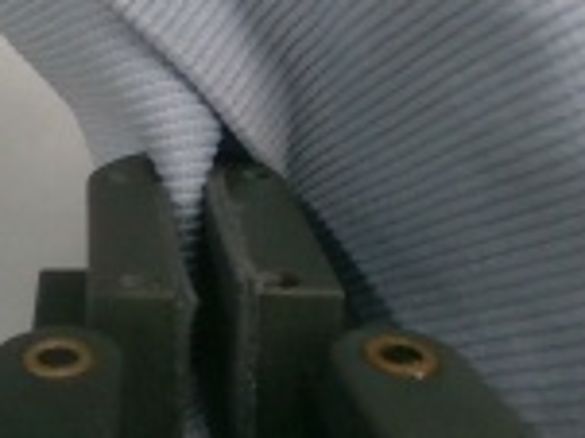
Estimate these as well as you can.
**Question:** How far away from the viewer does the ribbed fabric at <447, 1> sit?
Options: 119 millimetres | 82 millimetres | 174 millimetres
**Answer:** 82 millimetres

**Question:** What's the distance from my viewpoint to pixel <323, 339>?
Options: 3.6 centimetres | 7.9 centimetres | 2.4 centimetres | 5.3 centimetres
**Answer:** 7.9 centimetres

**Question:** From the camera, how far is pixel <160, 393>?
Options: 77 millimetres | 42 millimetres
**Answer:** 77 millimetres

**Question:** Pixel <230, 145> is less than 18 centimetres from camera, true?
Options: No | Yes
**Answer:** Yes

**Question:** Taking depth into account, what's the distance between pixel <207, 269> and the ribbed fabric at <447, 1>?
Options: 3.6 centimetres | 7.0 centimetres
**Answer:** 3.6 centimetres

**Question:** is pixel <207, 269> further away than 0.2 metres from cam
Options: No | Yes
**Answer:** No

